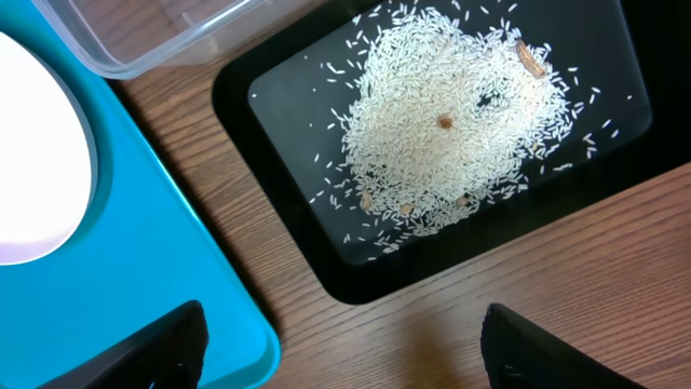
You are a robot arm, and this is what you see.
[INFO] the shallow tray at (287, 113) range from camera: 0.258 metres.
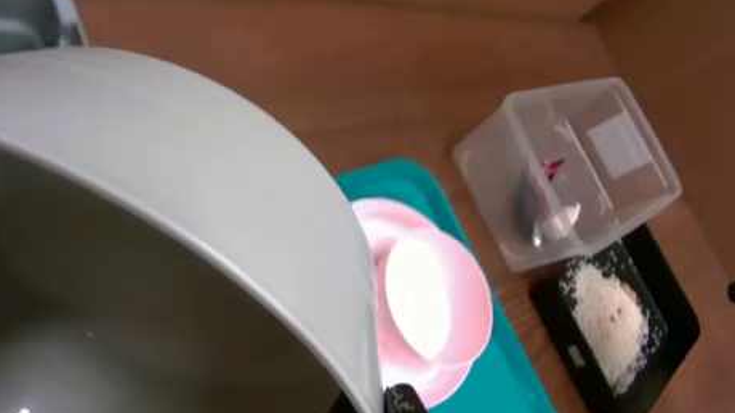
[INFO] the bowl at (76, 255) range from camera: 0.147 metres.
